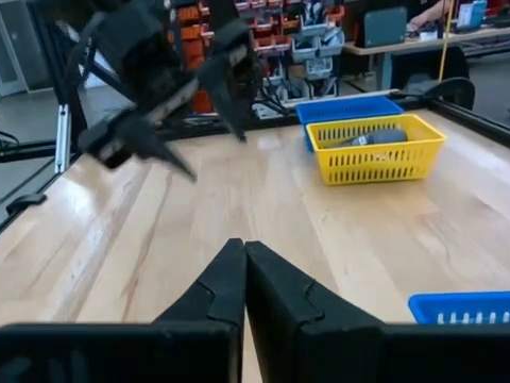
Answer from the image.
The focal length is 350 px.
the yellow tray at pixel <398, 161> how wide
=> I'd say 14.1 cm.
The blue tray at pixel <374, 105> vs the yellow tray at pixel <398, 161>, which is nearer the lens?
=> The yellow tray is closer to the camera.
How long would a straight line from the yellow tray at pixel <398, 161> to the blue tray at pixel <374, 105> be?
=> 18.9 cm
